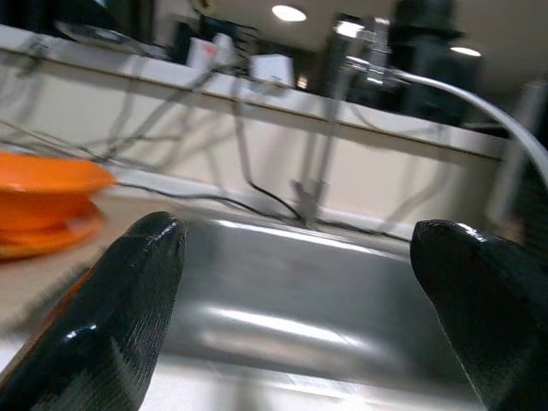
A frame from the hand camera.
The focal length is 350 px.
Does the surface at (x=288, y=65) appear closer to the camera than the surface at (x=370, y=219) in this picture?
Yes
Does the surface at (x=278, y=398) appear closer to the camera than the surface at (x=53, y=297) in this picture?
Yes
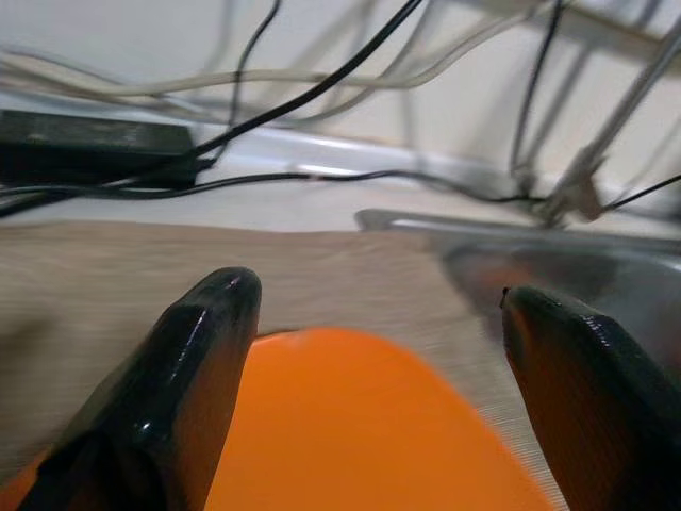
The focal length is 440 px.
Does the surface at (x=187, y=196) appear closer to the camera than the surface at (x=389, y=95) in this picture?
Yes
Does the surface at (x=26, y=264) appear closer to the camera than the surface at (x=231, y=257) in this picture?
Yes
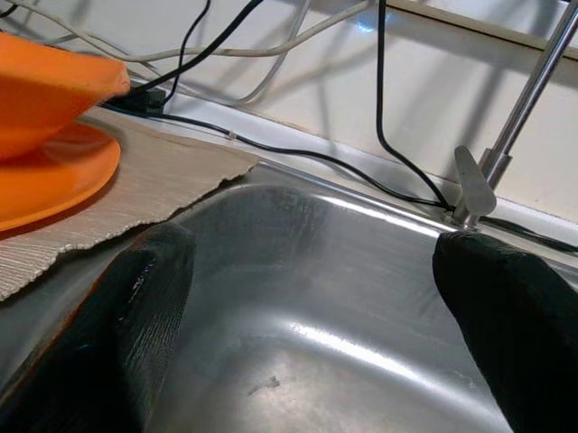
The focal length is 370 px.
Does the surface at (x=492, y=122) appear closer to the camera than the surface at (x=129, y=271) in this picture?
No
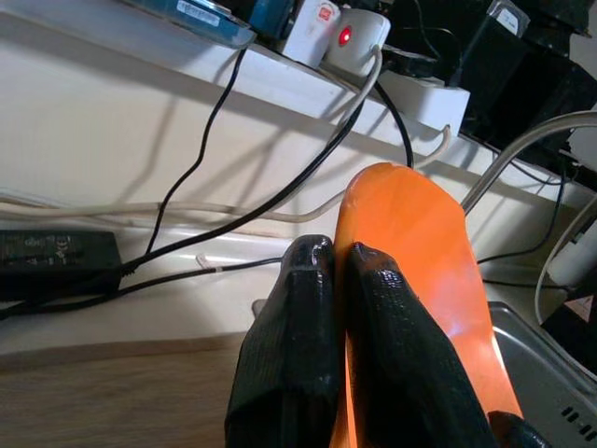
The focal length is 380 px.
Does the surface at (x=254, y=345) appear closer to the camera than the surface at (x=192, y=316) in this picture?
Yes
